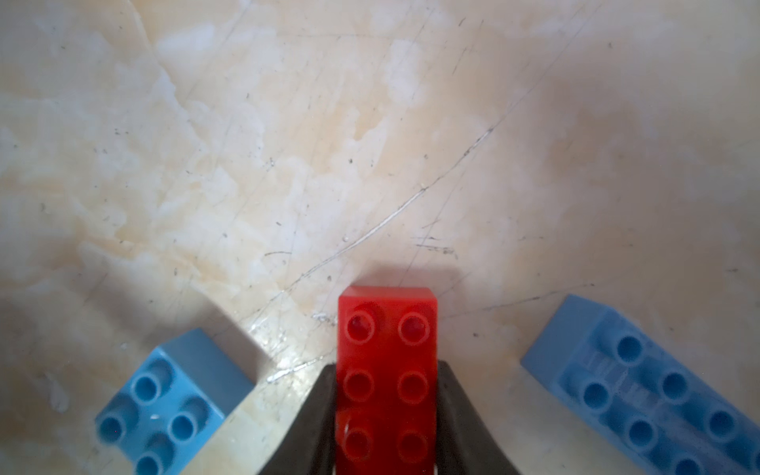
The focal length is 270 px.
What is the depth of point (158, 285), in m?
0.107
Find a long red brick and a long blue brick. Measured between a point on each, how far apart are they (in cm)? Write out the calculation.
Long red brick: pixel (386, 324), depth ≈ 8.3 cm
Long blue brick: pixel (641, 391), depth ≈ 8.0 cm
Offset across the image ≈ 7.9 cm
Depth offset = 8.3 - 8.0 = 0.3 cm
Total distance = √(offset across the image² + depth offset²) = √(7.9² + 0.3²) = 7.9 cm
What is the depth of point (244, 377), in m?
0.103
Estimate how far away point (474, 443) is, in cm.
6.2
